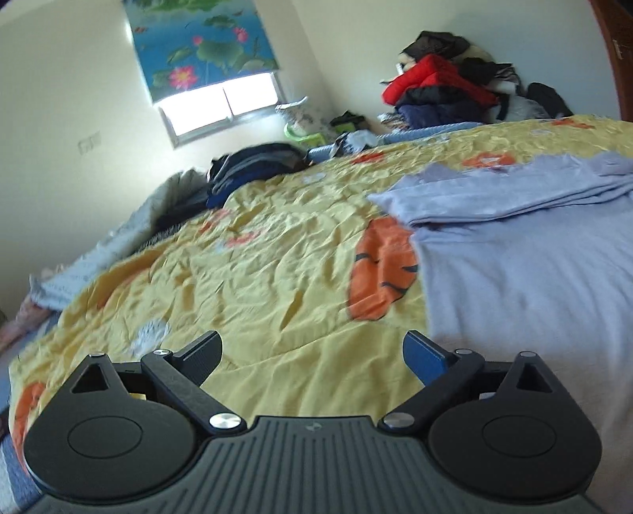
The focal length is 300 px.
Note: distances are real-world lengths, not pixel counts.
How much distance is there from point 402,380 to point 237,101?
2.57m

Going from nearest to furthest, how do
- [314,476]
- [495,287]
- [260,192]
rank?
[314,476] < [495,287] < [260,192]

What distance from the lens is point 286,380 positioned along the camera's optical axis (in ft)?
0.57

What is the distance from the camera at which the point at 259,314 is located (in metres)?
0.25

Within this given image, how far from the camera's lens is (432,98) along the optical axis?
4.420ft

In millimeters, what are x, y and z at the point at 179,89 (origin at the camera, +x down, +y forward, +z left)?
(-1318, 1805, 1010)

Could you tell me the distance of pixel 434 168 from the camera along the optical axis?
0.40 m

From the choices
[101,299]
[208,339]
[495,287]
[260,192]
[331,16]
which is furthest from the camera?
[331,16]

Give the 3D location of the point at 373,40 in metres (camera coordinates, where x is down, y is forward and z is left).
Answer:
(-1.940, 2.008, -0.531)

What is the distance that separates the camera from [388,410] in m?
0.13

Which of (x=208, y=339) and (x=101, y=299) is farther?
(x=101, y=299)

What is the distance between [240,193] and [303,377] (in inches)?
23.44

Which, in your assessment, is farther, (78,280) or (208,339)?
(78,280)

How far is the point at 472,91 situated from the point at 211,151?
1871 mm

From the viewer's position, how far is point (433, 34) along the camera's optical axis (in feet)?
4.37

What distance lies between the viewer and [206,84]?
6.326 ft

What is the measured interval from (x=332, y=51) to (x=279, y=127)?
39.16 inches

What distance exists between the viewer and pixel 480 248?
8.38 inches

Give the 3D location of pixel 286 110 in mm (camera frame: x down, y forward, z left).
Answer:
(-1198, 2095, 204)

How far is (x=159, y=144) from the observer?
1.81 meters

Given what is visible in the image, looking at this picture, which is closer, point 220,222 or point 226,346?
point 226,346

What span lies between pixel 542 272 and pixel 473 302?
0.06m

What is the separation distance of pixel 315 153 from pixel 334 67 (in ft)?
6.36
